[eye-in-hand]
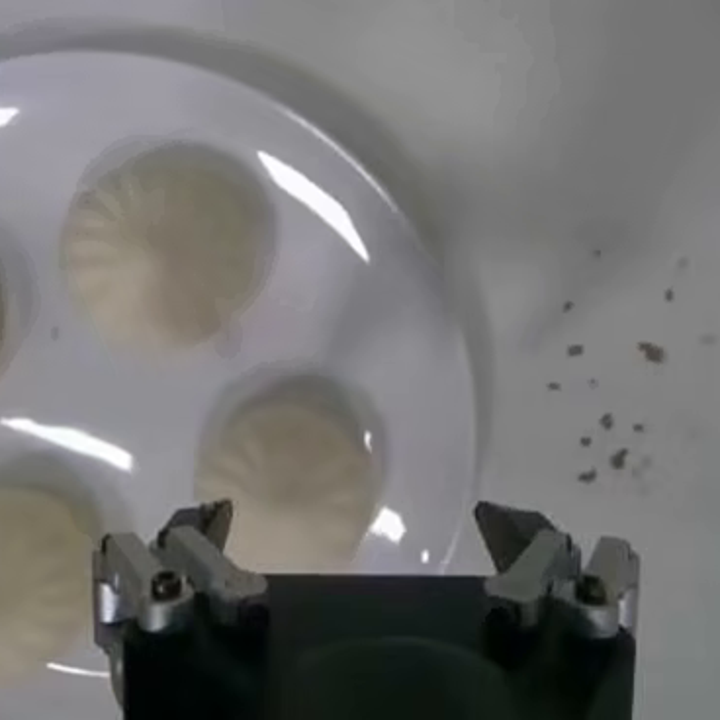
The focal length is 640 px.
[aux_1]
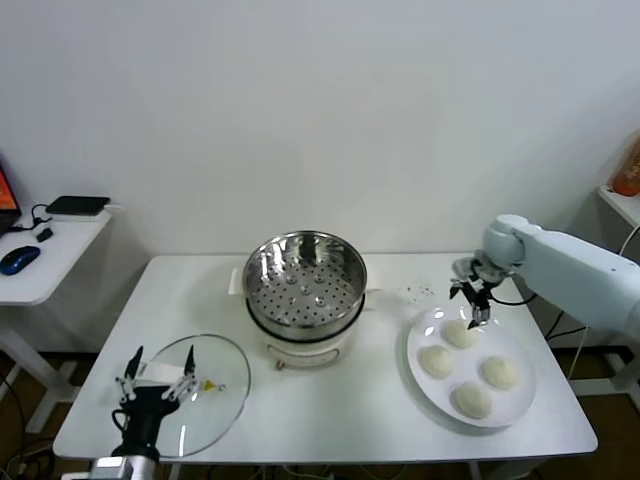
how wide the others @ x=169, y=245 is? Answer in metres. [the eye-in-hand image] Roughly 0.091 metres.
